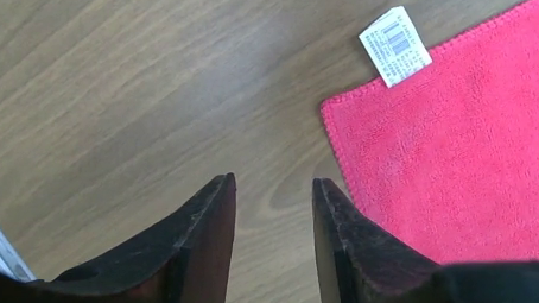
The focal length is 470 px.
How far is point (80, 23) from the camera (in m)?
0.236
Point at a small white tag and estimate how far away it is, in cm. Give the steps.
Location: (391, 40)
Edge pixels: (378, 17), (411, 75)
Apparent size = sqrt((411 - 378)^2 + (75 - 17)^2) = 67 px
True size ≈ 3.3 cm
Depth = focal length * true size / apparent size = 470 * 3.3 / 67 = 23.1 cm
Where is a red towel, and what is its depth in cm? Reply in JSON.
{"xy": [520, 150], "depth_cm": 23.8}
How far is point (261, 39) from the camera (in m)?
0.234
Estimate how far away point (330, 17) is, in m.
0.230
